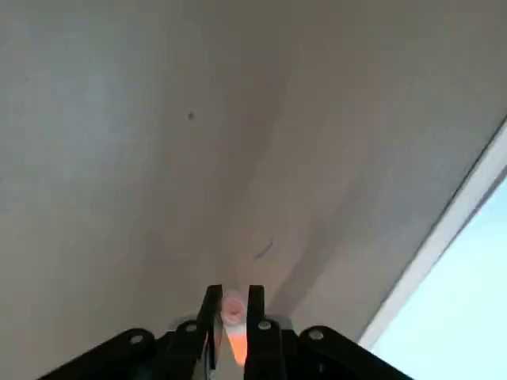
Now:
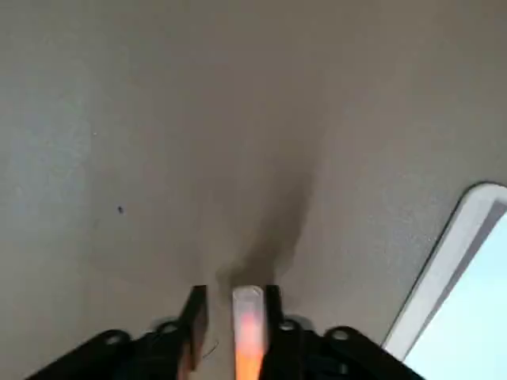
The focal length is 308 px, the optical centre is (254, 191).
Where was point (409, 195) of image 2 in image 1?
[464, 101]
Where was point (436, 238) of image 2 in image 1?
[484, 144]
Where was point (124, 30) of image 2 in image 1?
out of view
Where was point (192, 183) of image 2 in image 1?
[259, 91]
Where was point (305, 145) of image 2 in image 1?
[369, 52]
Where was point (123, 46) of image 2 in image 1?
out of view
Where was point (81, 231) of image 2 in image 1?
[153, 140]
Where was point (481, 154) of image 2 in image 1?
out of view
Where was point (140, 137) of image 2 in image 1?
[213, 46]
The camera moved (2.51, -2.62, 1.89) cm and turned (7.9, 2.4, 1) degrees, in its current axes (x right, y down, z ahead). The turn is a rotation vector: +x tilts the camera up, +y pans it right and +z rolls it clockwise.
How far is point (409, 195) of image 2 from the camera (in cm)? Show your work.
Match in image 1: (464, 101)
Lens distortion: small
Without the rotation = (464, 101) rotated by (-7.9, -2.4, -1) degrees = (439, 144)
Shift in y = 144 - 195 = -51 px
Pixels from centre = 144 - 191 = -47 px
Depth = (focal length * move down - pixels from centre * move ahead) / shift = (308 * (-2.62) - (-47) * 1.89) / (-51) = (-806.96 - (-88.83)) / (-51) = -718.13 / (-51) = 14.1 cm
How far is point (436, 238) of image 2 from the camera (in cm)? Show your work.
Match in image 1: (484, 144)
Lens distortion: small
Without the rotation = (484, 144) rotated by (-7.9, -2.4, -1) degrees = (461, 184)
Shift in y = 184 - 238 = -54 px
Pixels from centre = 184 - 191 = -7 px
Depth = (focal length * move down - pixels from centre * move ahead) / shift = (308 * (-2.62) - (-7) * 1.89) / (-54) = (-806.96 - (-13.23)) / (-54) = -793.73 / (-54) = 14.7 cm
